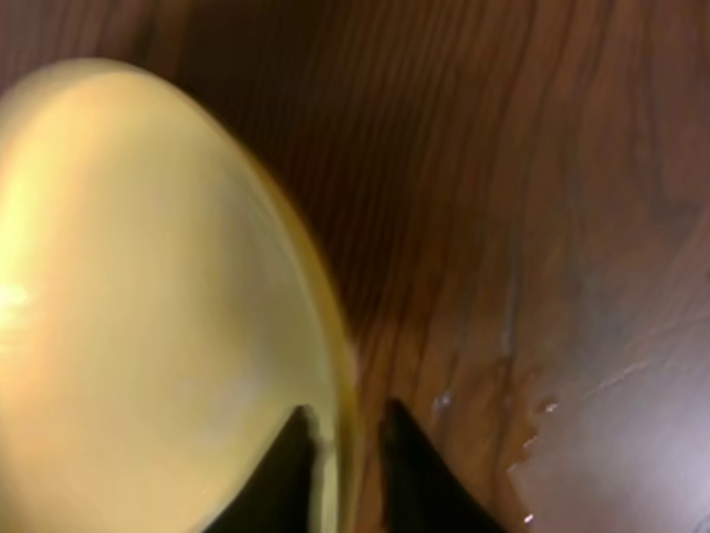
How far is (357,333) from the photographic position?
0.164 metres

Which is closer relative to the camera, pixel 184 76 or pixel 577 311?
pixel 577 311

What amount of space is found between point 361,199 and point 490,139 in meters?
0.044

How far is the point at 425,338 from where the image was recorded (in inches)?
6.17

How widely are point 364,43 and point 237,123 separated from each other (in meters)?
0.054

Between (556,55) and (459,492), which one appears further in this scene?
(556,55)

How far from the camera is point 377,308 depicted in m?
0.161

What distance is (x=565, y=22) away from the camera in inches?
5.22

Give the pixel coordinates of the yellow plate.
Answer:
(120, 296)

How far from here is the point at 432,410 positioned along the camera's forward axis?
0.519 feet

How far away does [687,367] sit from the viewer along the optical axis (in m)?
0.131

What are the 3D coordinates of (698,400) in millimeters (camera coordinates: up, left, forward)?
(-36, -92, 131)

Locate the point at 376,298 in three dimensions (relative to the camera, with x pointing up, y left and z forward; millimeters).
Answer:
(-11, -7, 161)

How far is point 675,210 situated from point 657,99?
0.029 meters

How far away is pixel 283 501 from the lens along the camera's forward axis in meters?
0.060

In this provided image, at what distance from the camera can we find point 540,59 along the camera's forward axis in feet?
0.446

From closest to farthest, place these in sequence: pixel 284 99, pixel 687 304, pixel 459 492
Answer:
1. pixel 459 492
2. pixel 687 304
3. pixel 284 99

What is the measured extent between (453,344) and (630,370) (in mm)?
49
